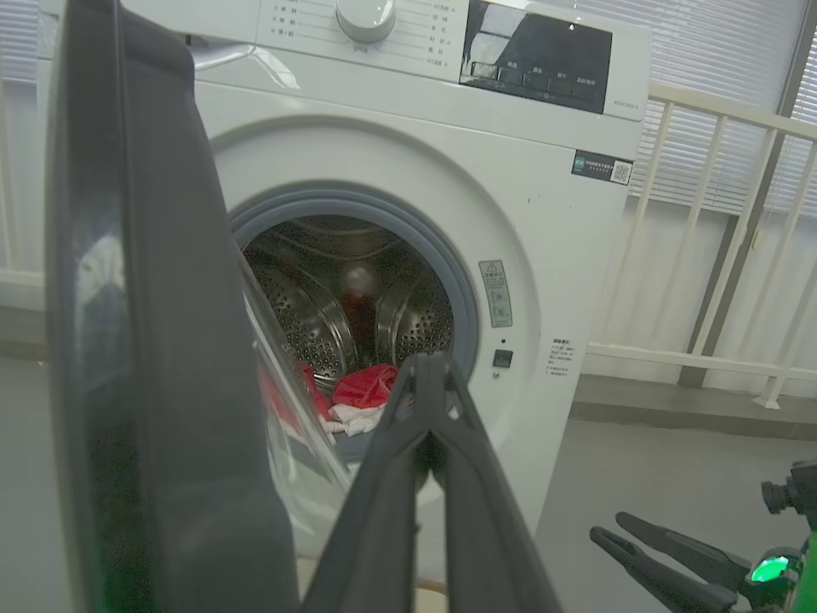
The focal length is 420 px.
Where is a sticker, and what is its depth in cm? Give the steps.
Pixel: (494, 279)
Endpoints: (490, 260), (503, 326)
Apparent size = √((503 − 490)² + (326 − 260)²) = 67 px
Actual size ≈ 8.0 cm
Distance = focal length × actual size ÷ apparent size = 420 × 8.0 ÷ 67 = 50.1 cm
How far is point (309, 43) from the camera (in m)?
0.397
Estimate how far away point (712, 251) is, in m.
1.350
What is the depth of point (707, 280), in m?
1.385
